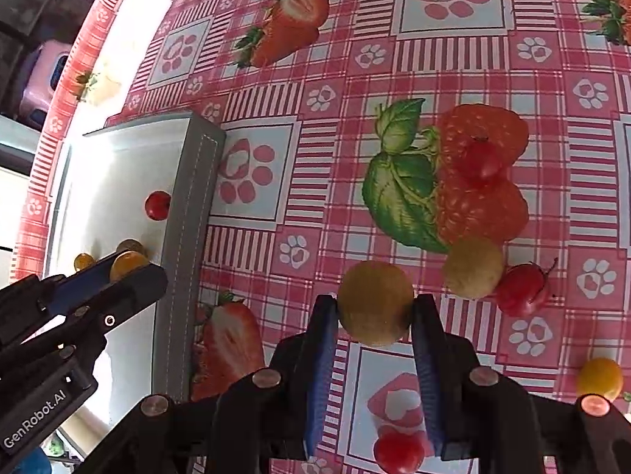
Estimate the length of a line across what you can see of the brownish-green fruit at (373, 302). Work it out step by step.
Actual span: about 2.8 cm
Opposite edges: (367, 345), (380, 261)
Span in pixels = sqrt((380 - 367)^2 + (345 - 261)^2) = 85 px
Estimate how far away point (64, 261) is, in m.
0.28
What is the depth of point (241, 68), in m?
0.26
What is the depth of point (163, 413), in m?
0.06
